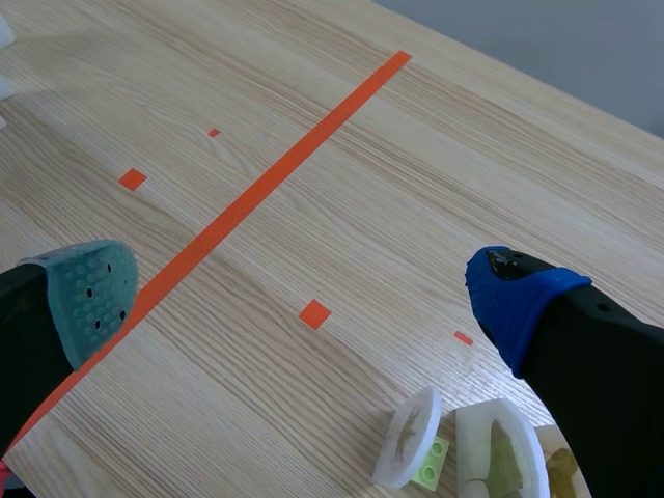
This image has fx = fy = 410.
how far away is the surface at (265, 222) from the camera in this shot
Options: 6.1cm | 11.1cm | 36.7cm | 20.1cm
36.7cm
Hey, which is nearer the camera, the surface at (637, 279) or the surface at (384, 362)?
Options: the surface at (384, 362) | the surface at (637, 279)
the surface at (384, 362)
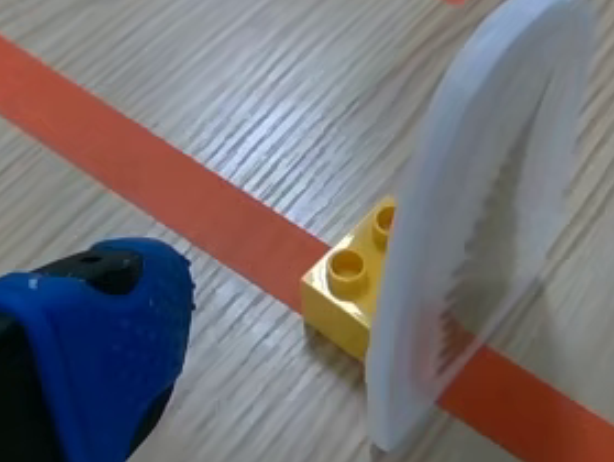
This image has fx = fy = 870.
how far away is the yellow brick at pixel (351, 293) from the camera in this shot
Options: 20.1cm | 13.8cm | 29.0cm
20.1cm
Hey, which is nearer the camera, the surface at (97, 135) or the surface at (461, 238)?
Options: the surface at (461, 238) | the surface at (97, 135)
the surface at (461, 238)
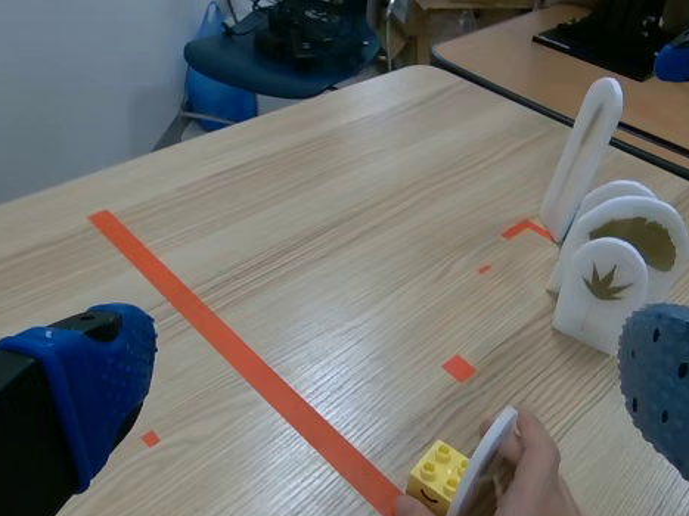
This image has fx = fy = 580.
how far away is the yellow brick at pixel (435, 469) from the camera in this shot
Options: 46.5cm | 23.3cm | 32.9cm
32.9cm
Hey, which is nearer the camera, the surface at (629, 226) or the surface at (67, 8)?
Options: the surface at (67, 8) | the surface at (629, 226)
the surface at (629, 226)
